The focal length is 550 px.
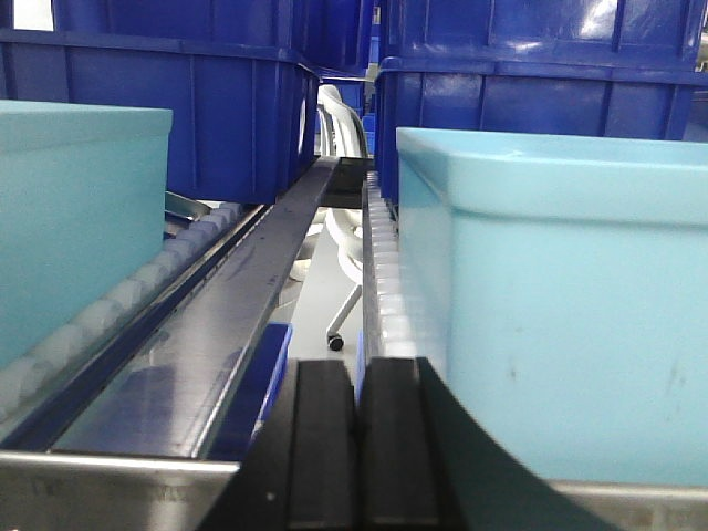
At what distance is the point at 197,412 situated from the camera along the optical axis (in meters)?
0.22

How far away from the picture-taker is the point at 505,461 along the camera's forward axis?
0.259ft

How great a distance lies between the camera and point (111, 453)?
7.76 inches

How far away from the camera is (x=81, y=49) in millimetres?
581

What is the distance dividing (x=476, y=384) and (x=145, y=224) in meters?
0.29

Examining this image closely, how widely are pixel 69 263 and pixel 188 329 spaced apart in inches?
3.22

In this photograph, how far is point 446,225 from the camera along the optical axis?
0.684 feet

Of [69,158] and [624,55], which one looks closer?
[69,158]

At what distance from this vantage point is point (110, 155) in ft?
1.14

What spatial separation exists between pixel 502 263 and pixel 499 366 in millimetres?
42

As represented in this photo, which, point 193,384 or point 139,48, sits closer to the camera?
point 193,384

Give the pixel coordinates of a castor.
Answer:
(334, 342)

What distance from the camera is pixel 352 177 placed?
95.2 centimetres

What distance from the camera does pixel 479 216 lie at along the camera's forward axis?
0.620 feet

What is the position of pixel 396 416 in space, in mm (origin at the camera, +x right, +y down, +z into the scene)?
(7, 28, 92)

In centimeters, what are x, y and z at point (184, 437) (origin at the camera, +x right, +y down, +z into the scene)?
(-6.5, 7.2, 21.0)

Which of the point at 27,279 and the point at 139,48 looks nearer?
the point at 27,279

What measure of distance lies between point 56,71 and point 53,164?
361mm
